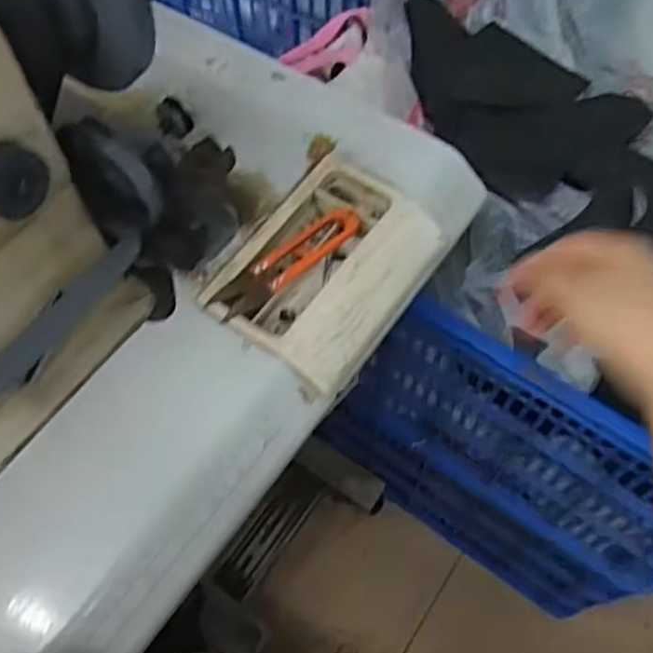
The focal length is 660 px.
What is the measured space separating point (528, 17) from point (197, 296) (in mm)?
460

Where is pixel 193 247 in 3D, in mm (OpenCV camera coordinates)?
(-89, -52, 442)

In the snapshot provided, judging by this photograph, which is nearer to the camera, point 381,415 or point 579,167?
point 579,167

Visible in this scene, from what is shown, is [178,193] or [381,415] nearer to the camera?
[178,193]

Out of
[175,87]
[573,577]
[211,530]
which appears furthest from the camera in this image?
[573,577]

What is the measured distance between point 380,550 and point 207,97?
738mm

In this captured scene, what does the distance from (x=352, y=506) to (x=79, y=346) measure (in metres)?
0.704

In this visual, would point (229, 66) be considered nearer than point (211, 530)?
No

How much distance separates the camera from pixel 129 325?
42.1 centimetres

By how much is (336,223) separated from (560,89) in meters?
0.345

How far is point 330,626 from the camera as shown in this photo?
3.128 feet

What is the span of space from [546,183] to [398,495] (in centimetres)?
59.5

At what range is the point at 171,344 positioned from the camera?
410 millimetres

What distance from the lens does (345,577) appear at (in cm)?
98.8

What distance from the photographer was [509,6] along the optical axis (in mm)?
669

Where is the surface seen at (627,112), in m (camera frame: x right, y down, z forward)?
(0.271, -0.192, 0.627)

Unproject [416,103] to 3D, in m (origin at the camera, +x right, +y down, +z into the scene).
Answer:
(0.087, -0.214, 0.662)

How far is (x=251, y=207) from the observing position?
45.8 centimetres

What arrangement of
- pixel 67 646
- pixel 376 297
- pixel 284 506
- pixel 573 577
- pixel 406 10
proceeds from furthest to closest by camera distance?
pixel 284 506, pixel 573 577, pixel 406 10, pixel 376 297, pixel 67 646

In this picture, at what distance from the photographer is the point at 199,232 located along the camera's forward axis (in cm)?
44.5

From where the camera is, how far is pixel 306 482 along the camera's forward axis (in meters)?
1.023

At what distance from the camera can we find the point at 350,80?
60.1 cm

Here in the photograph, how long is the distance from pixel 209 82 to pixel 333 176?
0.435 feet
